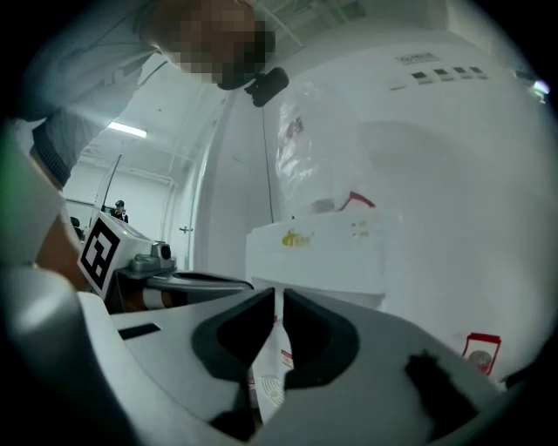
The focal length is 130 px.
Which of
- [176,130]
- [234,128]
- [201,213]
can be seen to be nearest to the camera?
[201,213]

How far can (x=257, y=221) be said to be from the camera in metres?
0.690

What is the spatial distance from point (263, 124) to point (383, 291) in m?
1.107

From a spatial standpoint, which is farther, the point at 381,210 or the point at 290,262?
the point at 290,262

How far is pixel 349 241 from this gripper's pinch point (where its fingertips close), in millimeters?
100

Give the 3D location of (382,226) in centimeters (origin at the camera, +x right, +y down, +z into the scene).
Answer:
(11.0, 0.5, 12.1)

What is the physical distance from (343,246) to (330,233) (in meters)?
0.024

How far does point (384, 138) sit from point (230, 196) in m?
0.782

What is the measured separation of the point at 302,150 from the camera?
10.84 inches

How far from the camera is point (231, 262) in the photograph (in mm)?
662

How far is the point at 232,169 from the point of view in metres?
0.784

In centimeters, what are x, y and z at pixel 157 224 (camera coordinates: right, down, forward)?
(-340.2, 4.5, 287.0)

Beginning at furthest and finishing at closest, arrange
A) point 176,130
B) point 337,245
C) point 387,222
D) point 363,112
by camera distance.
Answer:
point 176,130 > point 363,112 > point 337,245 > point 387,222

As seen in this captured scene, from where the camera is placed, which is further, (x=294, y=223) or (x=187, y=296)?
(x=294, y=223)

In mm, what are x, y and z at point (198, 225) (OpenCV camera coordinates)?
(-407, 12, 595)

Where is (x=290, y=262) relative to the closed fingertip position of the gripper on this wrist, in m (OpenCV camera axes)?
(0.024, 0.008, 0.090)

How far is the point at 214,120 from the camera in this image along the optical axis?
82.4cm

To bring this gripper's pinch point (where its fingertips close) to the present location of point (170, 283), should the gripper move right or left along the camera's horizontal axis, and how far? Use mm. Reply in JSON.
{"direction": "left", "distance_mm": 89}

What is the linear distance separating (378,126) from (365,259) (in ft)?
1.712

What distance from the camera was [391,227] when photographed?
0.375 ft

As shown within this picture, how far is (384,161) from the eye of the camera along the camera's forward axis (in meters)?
0.336

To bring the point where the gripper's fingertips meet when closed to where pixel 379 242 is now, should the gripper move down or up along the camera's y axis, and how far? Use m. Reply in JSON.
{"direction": "up", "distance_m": 0.032}

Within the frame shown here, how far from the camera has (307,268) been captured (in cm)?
17.5

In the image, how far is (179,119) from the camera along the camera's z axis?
2.012m

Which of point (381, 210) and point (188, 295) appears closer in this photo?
point (188, 295)

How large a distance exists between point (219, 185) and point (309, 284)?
0.730m

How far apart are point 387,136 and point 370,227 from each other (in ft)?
1.488
